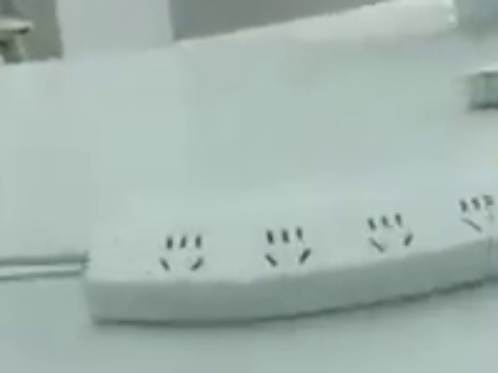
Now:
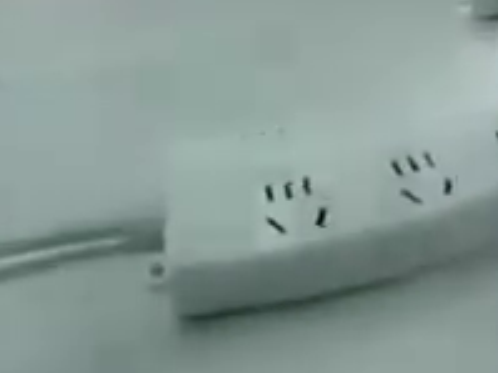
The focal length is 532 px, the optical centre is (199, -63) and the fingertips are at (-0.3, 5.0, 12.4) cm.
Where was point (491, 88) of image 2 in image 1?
[470, 164]
